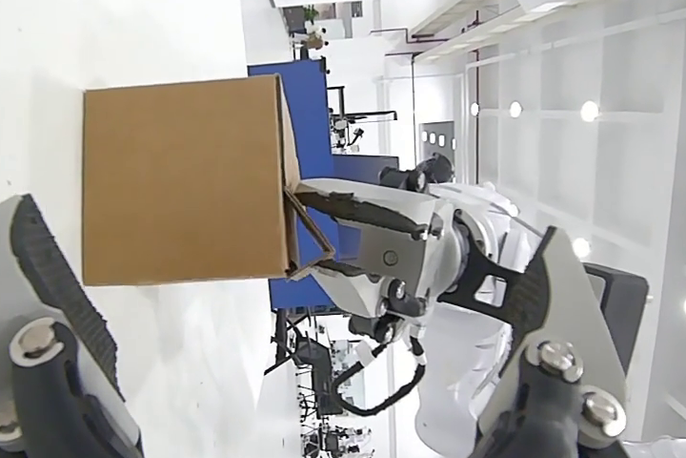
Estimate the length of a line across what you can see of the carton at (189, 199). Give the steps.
Real size ≈ 8.1 cm
Endpoints: (182, 83), (194, 281)
Apparent size = √((194 − 182)² + (281 − 83)²) = 198 px
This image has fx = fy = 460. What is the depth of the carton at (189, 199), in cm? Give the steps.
Depth = focal length × real size / apparent size = 460 × 8.1 / 198 = 18.8 cm
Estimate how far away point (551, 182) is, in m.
6.39
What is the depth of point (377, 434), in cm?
613.6
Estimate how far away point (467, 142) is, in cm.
744.7
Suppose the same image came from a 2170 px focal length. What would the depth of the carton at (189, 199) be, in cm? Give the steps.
Depth = focal length × real size / apparent size = 2170 × 8.1 / 198 = 88.8 cm
